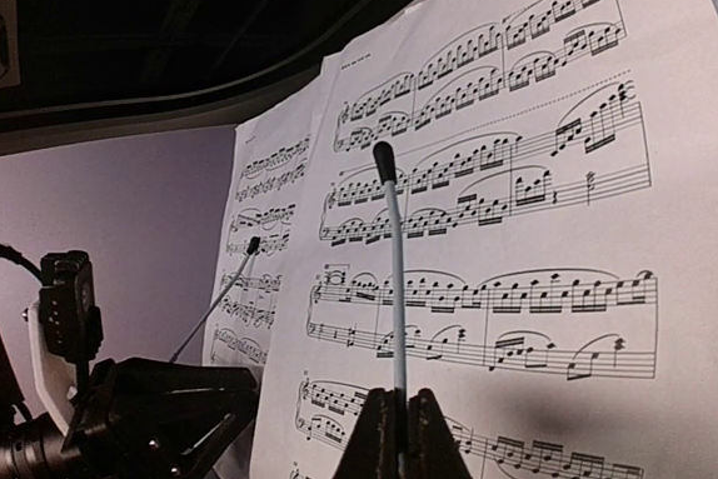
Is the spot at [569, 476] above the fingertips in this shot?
No.

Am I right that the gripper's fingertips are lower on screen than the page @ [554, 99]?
Yes.

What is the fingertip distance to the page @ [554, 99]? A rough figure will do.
10 centimeters.

